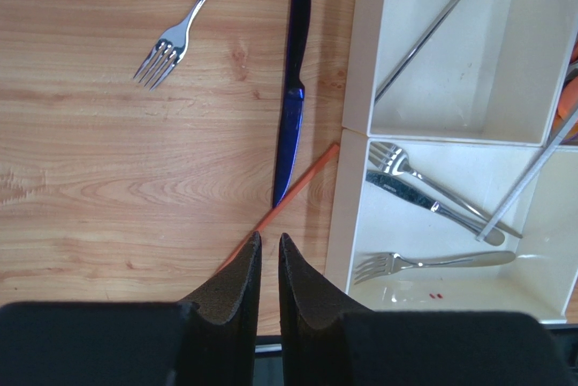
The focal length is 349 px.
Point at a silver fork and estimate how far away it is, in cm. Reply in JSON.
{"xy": [166, 50], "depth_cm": 29.3}
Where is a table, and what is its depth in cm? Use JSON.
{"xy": [45, 160], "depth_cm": 31.0}
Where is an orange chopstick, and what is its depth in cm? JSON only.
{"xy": [295, 192], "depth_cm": 34.0}
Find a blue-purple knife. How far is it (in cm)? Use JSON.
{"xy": [290, 121], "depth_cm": 32.1}
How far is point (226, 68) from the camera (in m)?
0.304
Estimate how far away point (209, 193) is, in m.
0.336
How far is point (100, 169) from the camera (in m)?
0.318
